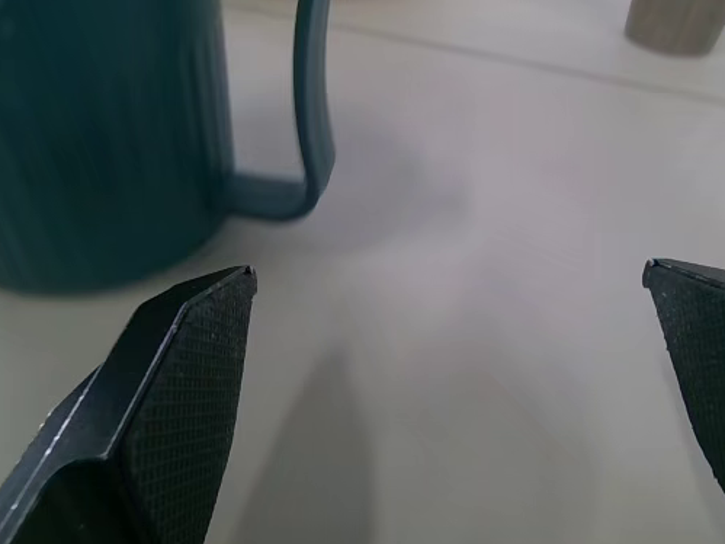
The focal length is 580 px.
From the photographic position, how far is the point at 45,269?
0.452 feet

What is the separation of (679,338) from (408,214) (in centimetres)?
9.2

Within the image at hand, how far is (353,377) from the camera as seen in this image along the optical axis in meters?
0.129

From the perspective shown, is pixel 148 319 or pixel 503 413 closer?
pixel 148 319

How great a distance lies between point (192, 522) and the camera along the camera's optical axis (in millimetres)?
71

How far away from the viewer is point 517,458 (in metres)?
0.115

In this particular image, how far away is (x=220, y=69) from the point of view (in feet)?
0.457

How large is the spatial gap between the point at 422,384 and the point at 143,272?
0.075 metres

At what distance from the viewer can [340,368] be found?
13.1cm

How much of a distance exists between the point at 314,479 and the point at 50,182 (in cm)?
8.0

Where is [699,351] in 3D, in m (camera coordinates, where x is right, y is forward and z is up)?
(0.051, 0.083, -0.012)

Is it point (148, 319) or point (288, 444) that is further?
point (288, 444)

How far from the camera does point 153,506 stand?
2.46 inches

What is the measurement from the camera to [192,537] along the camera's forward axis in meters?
0.071

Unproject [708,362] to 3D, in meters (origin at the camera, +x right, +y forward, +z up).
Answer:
(0.050, 0.081, -0.013)

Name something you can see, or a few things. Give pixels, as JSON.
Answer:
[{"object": "loop handle", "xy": [302, 82]}]

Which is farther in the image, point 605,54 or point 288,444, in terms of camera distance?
point 605,54

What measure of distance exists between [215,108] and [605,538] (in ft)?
0.407
